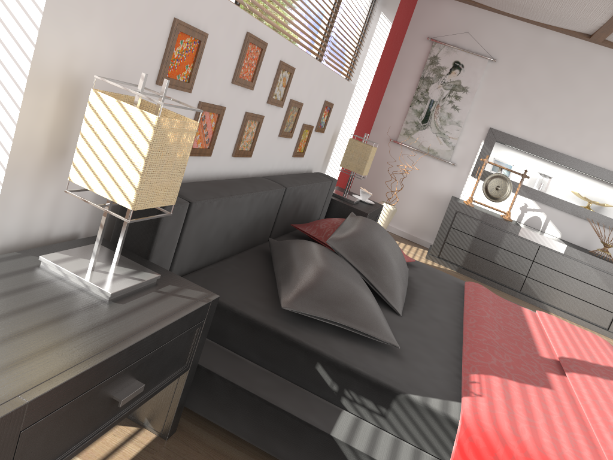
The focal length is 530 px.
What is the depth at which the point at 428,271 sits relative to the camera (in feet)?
10.2

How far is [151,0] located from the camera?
1.40 m

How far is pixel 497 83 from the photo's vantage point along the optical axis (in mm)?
5192

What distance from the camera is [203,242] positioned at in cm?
186

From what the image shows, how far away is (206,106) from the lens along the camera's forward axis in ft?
6.17

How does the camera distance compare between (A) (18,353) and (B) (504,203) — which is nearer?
(A) (18,353)

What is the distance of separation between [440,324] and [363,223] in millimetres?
578

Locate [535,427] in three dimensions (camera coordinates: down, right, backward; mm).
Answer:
(582, 673, -1561)

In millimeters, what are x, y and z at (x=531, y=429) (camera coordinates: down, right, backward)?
(578, 653, -1542)

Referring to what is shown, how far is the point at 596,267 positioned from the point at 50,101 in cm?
468

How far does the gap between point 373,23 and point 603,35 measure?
6.27ft

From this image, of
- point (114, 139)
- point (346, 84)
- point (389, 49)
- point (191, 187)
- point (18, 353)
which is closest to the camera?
point (18, 353)

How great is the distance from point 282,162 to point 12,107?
1.86 metres

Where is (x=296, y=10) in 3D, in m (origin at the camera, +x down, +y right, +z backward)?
(-1.27, -0.06, -3.06)

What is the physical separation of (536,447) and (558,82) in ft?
14.6

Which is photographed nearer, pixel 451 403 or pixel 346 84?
pixel 451 403

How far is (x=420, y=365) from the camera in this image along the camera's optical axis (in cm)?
177

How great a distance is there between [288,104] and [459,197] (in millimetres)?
3226

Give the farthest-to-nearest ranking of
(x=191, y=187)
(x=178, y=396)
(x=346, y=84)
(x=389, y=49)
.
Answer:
1. (x=389, y=49)
2. (x=346, y=84)
3. (x=191, y=187)
4. (x=178, y=396)

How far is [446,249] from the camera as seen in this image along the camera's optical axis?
4.98 m

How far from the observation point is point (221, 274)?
1.90 m

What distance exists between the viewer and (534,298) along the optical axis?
190 inches

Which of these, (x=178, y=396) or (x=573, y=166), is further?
(x=573, y=166)
